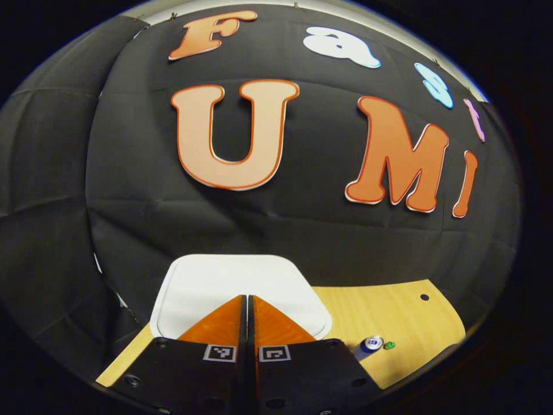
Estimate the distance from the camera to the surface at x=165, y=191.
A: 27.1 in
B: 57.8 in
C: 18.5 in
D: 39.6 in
C
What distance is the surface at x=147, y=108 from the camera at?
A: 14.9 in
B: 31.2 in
A
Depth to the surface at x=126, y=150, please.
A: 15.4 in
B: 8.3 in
A
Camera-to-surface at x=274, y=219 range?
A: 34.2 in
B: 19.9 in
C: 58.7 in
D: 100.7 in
B
